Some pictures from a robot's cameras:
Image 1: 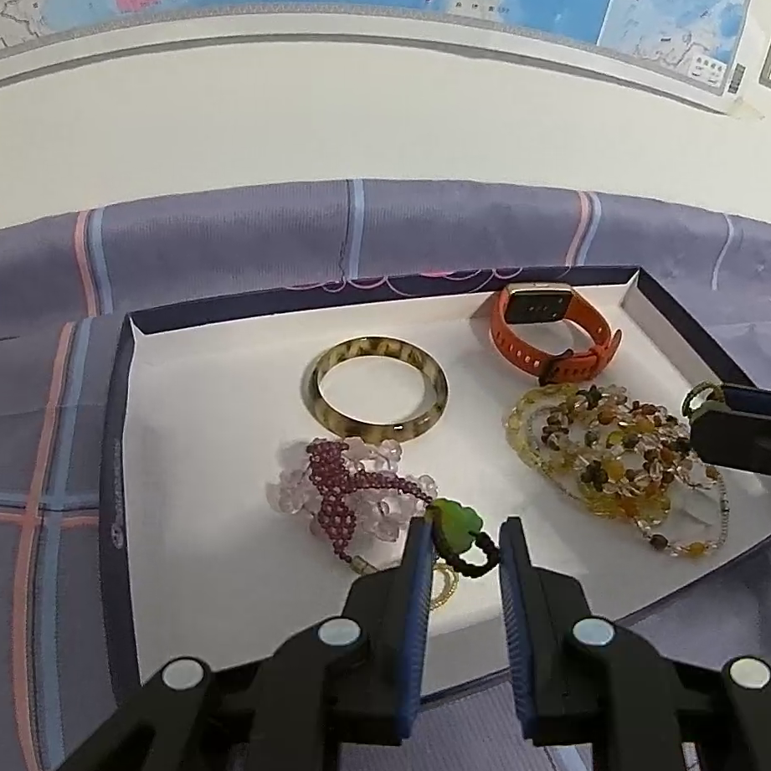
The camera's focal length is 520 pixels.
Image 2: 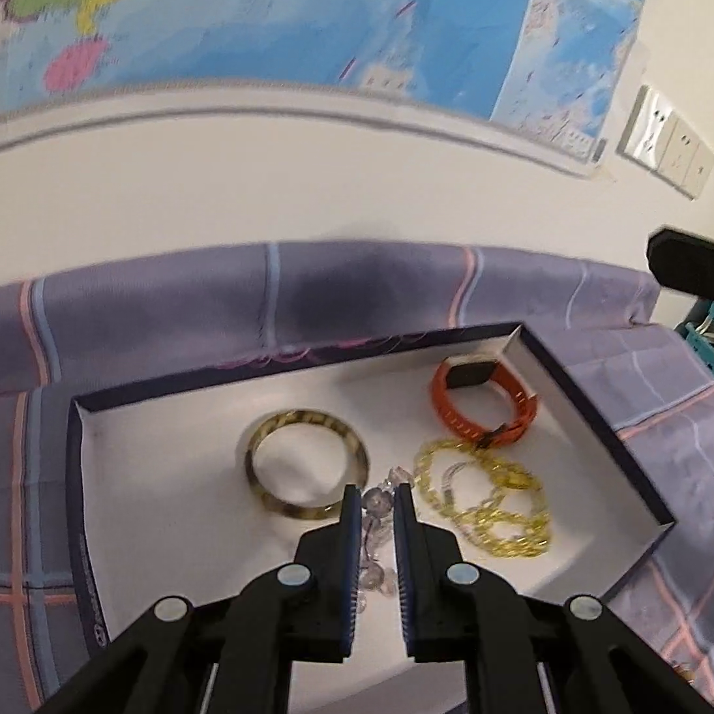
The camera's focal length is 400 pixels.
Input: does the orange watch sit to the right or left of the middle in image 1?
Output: right
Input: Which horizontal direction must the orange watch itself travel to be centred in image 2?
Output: left
